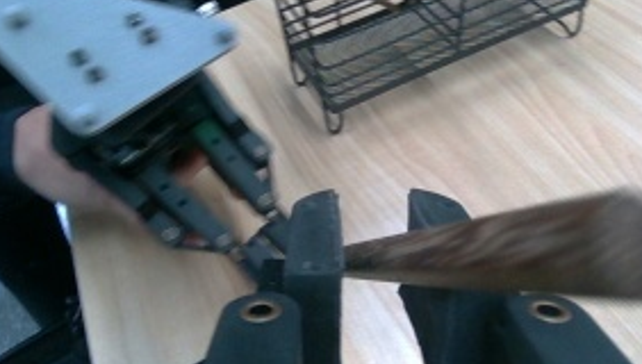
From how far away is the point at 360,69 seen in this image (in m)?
0.389

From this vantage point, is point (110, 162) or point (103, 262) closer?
point (110, 162)

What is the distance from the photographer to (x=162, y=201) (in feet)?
0.707

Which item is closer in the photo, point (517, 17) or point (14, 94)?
point (517, 17)

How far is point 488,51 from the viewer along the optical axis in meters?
0.382

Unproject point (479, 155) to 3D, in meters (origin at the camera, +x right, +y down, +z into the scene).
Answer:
(0.101, -0.017, 0.317)

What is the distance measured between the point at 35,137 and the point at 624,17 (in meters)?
0.411

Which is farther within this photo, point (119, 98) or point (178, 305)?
point (178, 305)

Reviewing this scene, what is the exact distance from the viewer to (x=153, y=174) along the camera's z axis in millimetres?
216

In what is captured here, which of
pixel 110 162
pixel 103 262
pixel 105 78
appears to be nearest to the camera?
pixel 105 78

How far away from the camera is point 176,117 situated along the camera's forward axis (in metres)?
0.216

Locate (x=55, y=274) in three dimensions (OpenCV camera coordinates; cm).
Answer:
(-25.2, 8.8, 46.9)

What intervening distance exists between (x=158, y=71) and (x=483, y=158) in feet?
0.701

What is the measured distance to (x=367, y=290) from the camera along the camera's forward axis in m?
0.269

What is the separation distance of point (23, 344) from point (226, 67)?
0.333 m

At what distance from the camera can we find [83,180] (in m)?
0.237

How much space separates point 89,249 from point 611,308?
30.5 cm

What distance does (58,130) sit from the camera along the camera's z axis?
20.6 centimetres

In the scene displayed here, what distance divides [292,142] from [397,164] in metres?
0.078

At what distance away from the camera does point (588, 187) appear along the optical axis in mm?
287

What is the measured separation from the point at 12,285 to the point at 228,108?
0.373 m

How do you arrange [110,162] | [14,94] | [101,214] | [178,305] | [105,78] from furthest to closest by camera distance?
1. [14,94]
2. [101,214]
3. [178,305]
4. [110,162]
5. [105,78]

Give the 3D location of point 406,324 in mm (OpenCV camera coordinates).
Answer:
(44, 74, 253)
